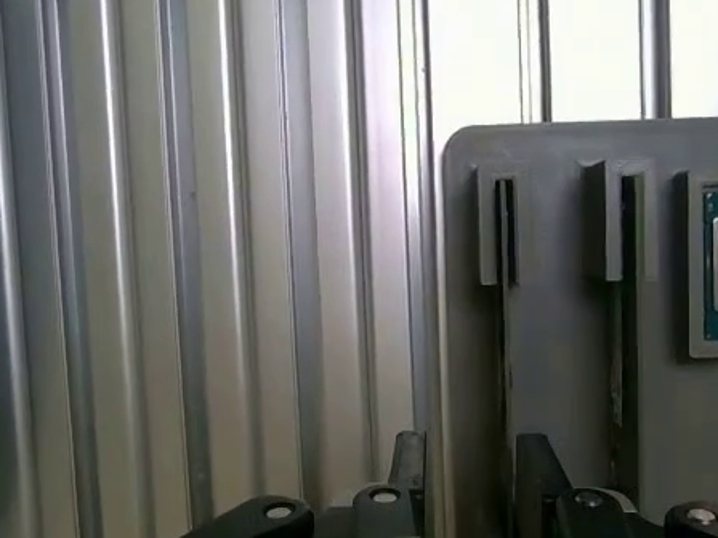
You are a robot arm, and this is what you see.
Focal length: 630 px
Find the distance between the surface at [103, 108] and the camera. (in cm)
22.6cm
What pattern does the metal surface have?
Parallel ridges and grooves
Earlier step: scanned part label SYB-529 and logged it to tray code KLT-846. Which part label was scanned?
The scanned part label was SYB-529.
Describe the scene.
A ridged, silvery metal surface fills the left and continues along the top right. On the right is a grey plate with a rounded corner and narrow raised slots, with part of a green chip-like item in a frame at the edge. Black gripper fingers show at the bottom.
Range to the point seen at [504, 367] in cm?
20.0cm
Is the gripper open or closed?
Open
